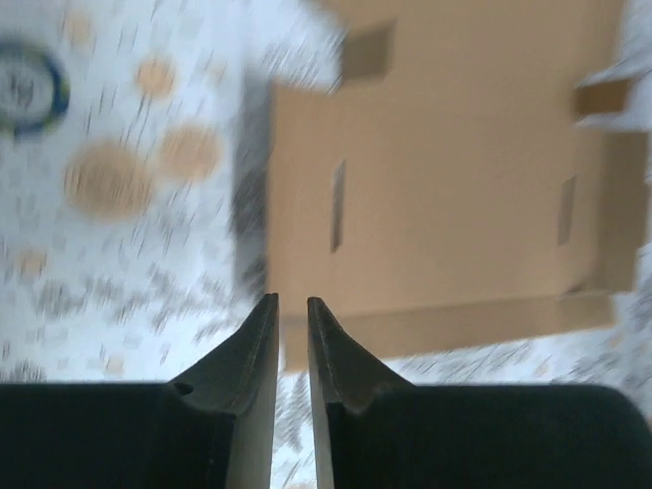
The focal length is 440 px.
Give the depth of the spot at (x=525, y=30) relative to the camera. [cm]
29.9 cm

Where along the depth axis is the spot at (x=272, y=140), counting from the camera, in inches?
9.4 in

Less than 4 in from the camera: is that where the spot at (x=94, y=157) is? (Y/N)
N

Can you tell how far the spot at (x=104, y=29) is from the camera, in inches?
7.7 in

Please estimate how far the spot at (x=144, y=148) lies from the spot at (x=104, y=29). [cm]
5.5 cm

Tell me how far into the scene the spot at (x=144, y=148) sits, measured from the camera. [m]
0.210 m

